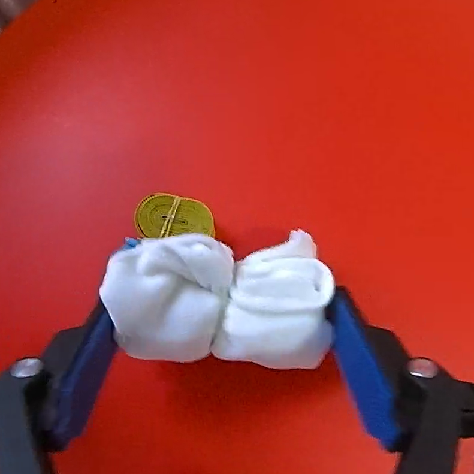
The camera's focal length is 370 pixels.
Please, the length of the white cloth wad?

62 millimeters

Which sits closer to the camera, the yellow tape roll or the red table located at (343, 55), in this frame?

the yellow tape roll

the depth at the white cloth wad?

96 millimeters

